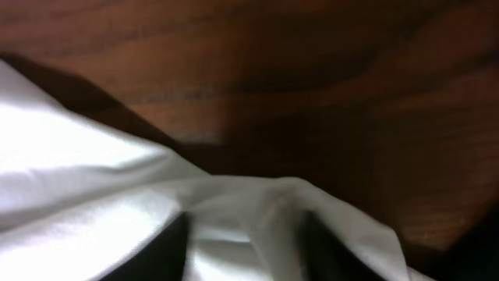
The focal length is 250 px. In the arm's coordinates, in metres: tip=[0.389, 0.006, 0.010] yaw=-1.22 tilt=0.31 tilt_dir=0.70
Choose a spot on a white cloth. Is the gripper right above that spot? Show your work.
White cloth: at (96, 184)
Where the gripper would land: (247, 228)
Offset right in the picture ≈ -0.068 m
Offset up in the picture ≈ 0.012 m
Picture right, in the arm's axes = (cos(yaw), sin(yaw)) = (cos(-1.22), sin(-1.22)) = (0.344, -0.939)
Picture up, in the arm's axes = (-sin(yaw), cos(yaw)) = (0.939, 0.344)
Move = offset right * picture right + offset up * picture up = -0.068 * (0.344, -0.939) + 0.012 * (0.939, 0.344) = (-0.012, 0.068) m
New position = tip + move = (0.389, 0.006) + (-0.012, 0.068) = (0.377, 0.074) m
Distance to move = sqrt((-0.012)^2 + 0.068^2) = 0.069 m
Lined up (within 0.02 m)? 0.069 >= 0.02, so no
